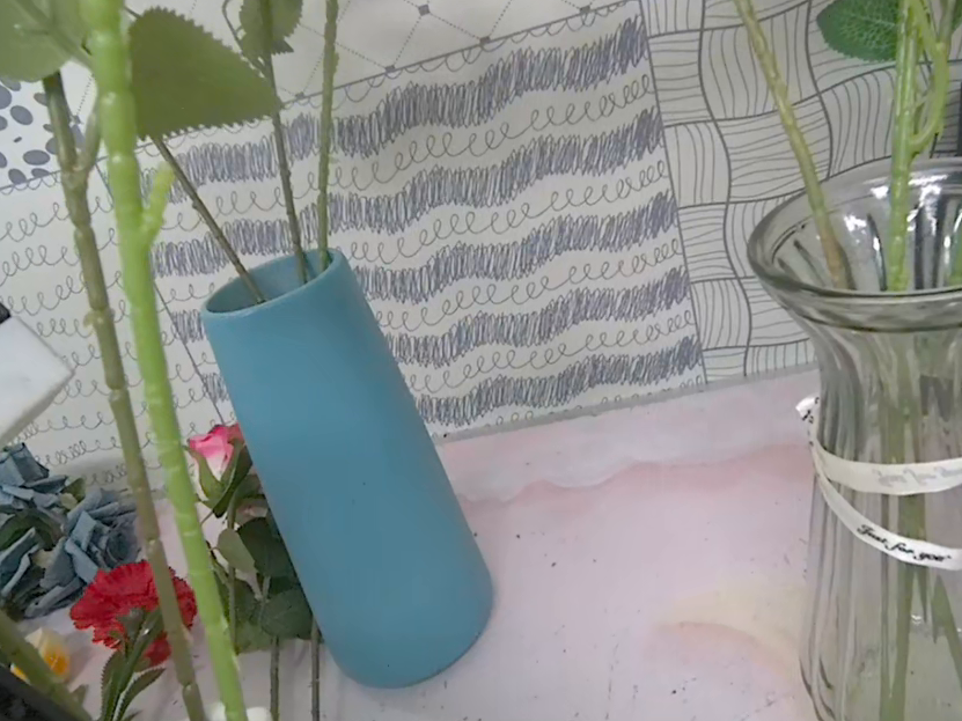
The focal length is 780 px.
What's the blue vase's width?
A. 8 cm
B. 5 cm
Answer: A. 8 cm
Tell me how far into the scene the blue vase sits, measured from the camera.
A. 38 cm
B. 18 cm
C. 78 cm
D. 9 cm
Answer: A. 38 cm
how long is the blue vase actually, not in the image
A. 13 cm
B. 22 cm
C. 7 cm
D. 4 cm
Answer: B. 22 cm
